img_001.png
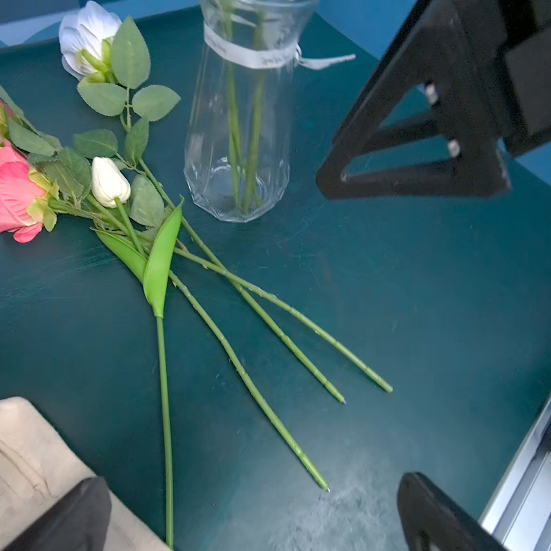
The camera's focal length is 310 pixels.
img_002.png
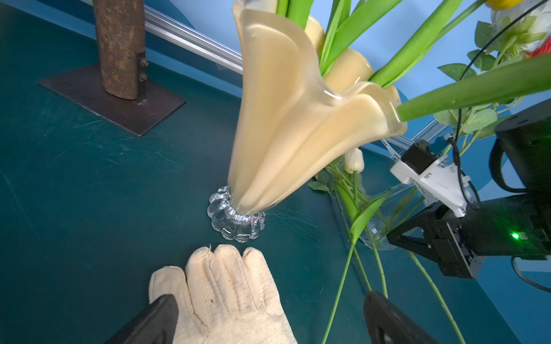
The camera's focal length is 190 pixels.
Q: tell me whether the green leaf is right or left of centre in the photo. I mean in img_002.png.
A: Right.
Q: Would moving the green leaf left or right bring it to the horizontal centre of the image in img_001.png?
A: Right.
